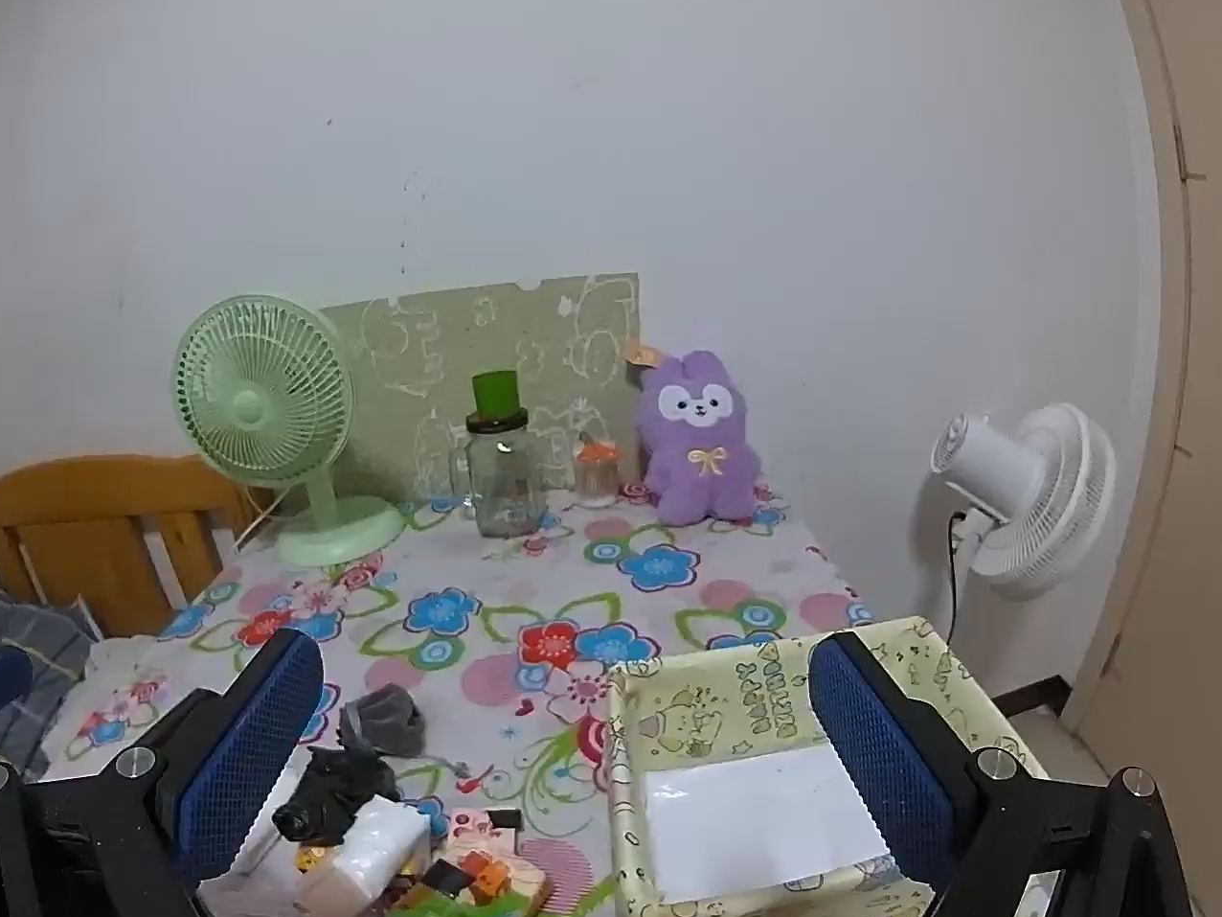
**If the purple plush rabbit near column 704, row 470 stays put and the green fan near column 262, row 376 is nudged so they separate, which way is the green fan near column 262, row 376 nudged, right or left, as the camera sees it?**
left

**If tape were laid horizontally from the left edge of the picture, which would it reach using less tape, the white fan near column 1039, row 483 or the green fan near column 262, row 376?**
the green fan

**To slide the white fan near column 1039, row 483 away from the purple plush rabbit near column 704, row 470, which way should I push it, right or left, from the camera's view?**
right

